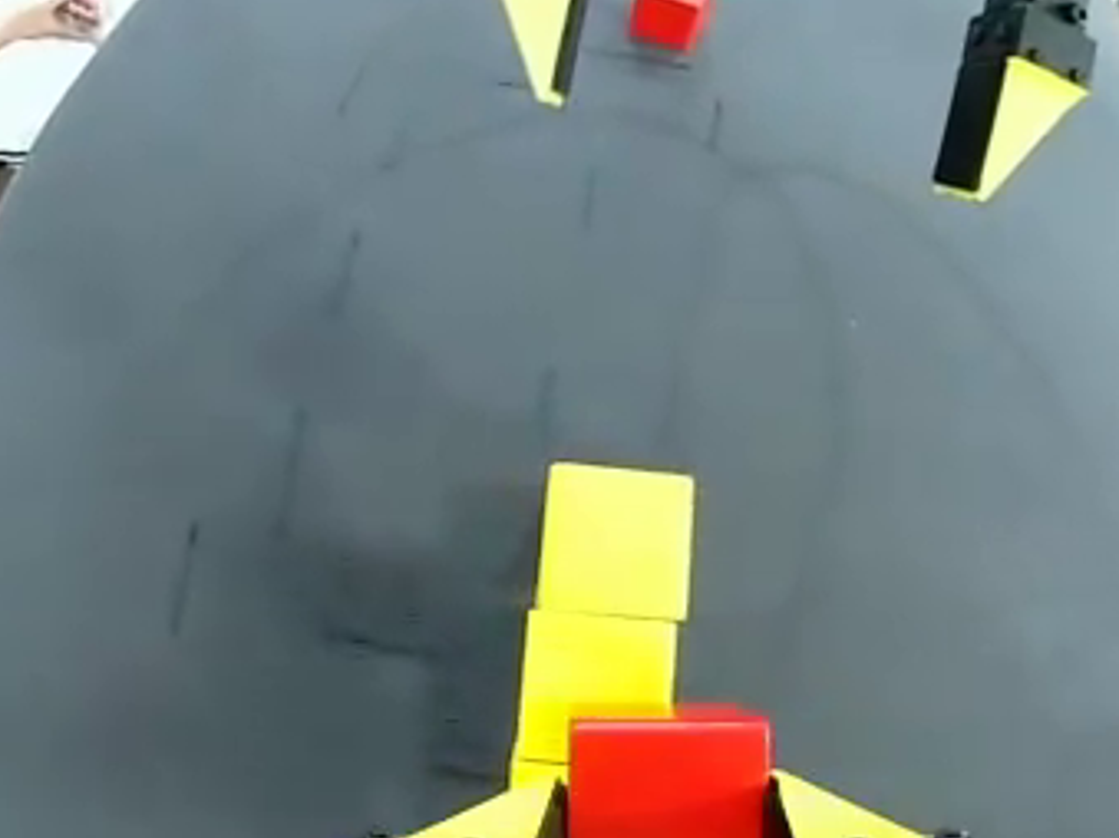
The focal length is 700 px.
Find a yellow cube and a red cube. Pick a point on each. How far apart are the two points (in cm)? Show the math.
Yellow cube: pixel (618, 522), depth ≈ 14.4 cm
Red cube: pixel (671, 8), depth ≈ 25.1 cm
Difference across the image ≈ 23.1 cm
Depth difference = 25.1 - 14.4 = 10.7 cm
Straight-line distance = √(difference across the image² + depth difference²) = √(23.1² + 10.7²) = 25.5 cm
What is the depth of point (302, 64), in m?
0.238
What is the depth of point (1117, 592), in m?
0.274
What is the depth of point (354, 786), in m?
0.201
